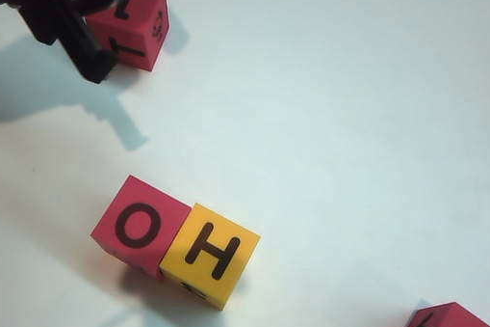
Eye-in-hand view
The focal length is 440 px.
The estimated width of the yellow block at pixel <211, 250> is 4.9 cm.
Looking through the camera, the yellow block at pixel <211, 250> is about 28.7 cm away.
